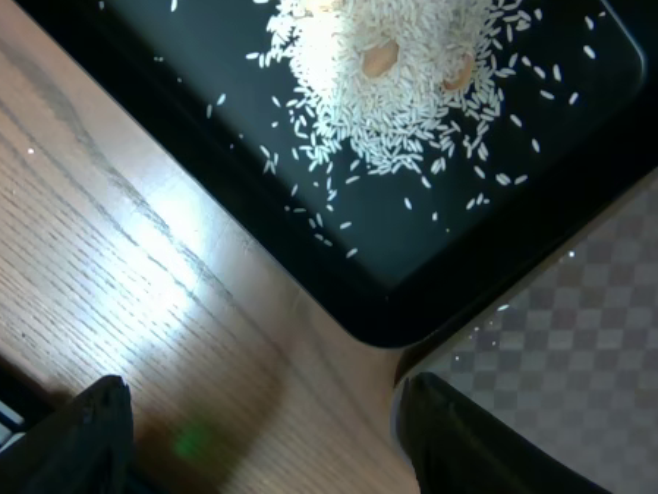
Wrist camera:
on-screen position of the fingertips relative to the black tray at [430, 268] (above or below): below
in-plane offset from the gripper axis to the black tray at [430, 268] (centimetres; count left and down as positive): -8.5, 5.2
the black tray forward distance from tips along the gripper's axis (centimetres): 13.8
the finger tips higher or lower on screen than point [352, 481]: higher
